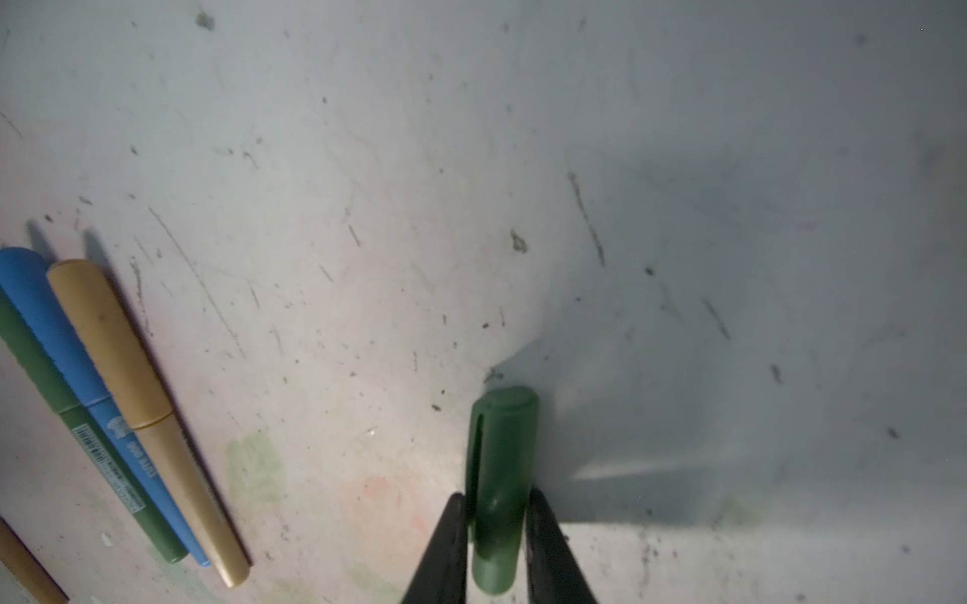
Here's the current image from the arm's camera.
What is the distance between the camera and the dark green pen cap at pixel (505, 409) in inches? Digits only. 3.1
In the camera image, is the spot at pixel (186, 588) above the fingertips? no
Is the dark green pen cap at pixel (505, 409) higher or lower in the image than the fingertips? higher
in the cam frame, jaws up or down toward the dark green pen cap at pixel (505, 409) up
